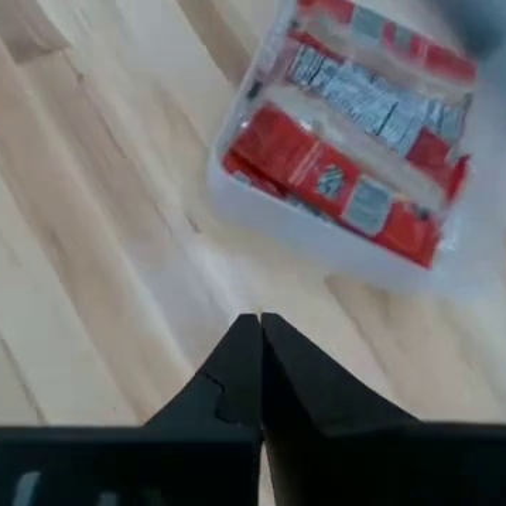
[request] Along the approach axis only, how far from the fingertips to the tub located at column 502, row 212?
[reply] 26.3 centimeters
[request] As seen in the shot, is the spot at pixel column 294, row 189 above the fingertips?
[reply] yes
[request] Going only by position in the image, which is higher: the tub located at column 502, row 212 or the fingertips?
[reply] the tub located at column 502, row 212
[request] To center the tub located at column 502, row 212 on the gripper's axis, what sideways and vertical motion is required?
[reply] right by 22.5 centimeters / down by 4.1 centimeters
